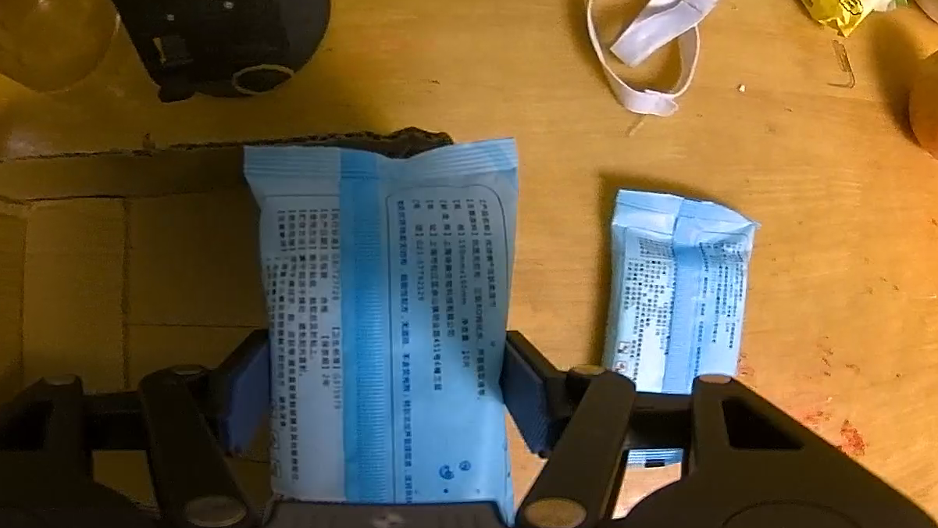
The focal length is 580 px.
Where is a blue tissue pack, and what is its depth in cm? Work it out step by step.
Pixel: (384, 260)
Endpoints: (269, 330), (505, 330)
Size in pixels = 505 − 269 = 236 px
True size ≈ 5.3 cm
Distance from the camera = focal length × true size / size in pixels = 580 × 5.3 / 236 = 13.0 cm
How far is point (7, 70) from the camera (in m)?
0.233
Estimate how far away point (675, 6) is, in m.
0.253
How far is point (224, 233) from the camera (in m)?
0.262
